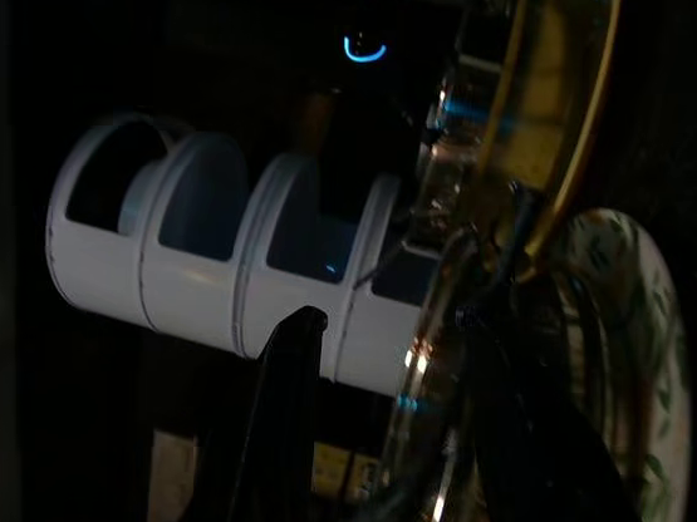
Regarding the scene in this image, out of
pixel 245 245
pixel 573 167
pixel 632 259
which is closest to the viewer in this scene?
pixel 632 259

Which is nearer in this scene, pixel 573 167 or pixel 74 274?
pixel 573 167

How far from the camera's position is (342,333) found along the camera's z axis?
48.3 cm

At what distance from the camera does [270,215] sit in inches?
18.73

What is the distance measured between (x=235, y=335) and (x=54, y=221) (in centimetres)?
19.9

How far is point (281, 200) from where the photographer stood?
479 mm

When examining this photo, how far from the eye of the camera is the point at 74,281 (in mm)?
502

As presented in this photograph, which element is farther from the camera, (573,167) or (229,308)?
(229,308)

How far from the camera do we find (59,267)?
1.625ft

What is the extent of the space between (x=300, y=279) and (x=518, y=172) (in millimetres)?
264

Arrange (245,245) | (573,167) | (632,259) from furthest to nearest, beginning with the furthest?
(245,245) → (573,167) → (632,259)

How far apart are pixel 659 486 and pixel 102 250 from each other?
1.588ft

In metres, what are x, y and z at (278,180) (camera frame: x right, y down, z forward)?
(-0.067, -0.078, 0.490)

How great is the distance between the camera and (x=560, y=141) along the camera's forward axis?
25.4cm

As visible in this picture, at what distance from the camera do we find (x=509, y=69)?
260mm

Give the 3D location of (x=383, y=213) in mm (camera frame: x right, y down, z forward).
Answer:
(35, -48, 508)

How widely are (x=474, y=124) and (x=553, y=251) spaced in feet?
0.26

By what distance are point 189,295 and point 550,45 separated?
0.37 meters

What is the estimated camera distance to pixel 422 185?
27.8 centimetres

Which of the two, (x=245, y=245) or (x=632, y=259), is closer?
(x=632, y=259)

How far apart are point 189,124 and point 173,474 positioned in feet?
1.84

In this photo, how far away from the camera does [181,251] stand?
1.590ft

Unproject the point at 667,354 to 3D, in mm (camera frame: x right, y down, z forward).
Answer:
(84, 25, 132)
